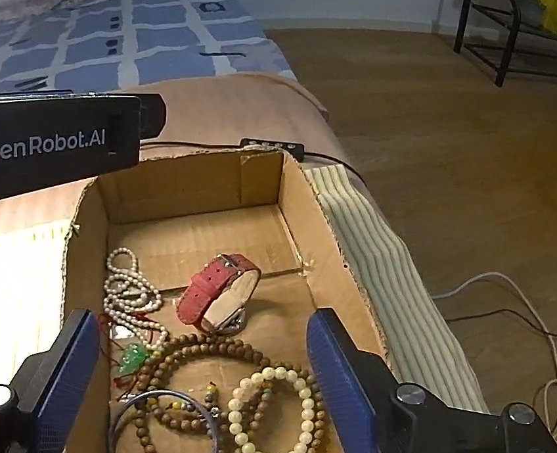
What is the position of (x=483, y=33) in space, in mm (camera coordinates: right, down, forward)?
(1137, -981, 1783)

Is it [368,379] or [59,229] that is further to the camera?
[59,229]

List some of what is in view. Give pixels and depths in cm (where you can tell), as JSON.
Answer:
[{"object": "pearl necklace", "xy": [130, 293]}, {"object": "red watch", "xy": [219, 293], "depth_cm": 24.2}, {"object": "blue bangle", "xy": [163, 444]}, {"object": "wooden beads", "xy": [192, 352], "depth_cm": 26.5}, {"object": "cream bead bracelet", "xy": [274, 415]}]

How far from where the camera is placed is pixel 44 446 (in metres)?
0.07

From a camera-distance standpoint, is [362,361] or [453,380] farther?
[453,380]

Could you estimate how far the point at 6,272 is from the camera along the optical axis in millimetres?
293

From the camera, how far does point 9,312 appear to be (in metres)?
0.27

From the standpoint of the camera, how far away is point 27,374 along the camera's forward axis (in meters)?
0.08

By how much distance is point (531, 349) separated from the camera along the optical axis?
25.32 inches

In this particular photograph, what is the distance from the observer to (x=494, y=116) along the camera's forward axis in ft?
4.04

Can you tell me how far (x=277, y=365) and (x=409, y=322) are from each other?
12.2 cm

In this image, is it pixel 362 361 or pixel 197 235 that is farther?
pixel 197 235

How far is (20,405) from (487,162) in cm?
118.7

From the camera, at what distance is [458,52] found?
1.60 meters

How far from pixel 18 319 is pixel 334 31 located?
5.598ft

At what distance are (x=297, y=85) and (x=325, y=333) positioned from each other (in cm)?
50.0

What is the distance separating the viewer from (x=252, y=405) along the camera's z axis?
234mm

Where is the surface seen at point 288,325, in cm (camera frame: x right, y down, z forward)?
(0.8, 7.1, 28.7)
